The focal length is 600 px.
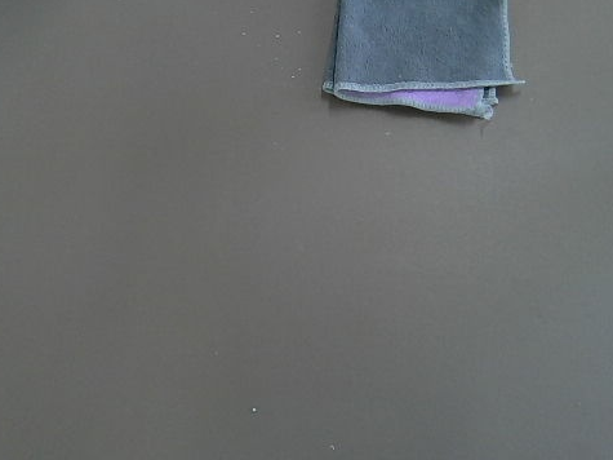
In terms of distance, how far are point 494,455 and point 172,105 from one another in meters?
0.325

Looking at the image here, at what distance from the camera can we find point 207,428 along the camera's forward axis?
0.360 m

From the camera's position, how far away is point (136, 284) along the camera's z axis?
39.8 cm

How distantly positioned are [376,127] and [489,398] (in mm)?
199

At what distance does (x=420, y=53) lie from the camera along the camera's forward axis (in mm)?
441

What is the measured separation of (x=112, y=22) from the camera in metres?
0.483

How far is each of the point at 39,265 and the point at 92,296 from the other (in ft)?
0.152

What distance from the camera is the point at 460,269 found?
389 millimetres

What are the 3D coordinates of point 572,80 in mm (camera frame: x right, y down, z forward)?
(191, -107, 437)

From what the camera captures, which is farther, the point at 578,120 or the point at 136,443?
the point at 578,120

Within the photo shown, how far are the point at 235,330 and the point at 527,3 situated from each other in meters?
0.330

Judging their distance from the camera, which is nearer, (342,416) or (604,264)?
(342,416)

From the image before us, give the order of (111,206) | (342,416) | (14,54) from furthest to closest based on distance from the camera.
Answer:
1. (14,54)
2. (111,206)
3. (342,416)

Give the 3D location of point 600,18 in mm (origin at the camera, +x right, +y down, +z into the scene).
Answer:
(220, -157, 455)

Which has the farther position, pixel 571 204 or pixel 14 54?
pixel 14 54

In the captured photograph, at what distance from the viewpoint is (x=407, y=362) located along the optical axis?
36.9cm

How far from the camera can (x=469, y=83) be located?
1.412 ft

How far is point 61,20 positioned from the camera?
1.596 feet

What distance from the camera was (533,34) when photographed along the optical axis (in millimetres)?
454

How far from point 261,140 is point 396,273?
0.138 meters

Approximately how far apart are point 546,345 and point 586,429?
0.052 metres

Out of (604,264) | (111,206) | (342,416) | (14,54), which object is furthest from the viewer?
(14,54)

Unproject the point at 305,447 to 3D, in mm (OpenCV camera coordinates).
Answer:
(-1, 130, 353)
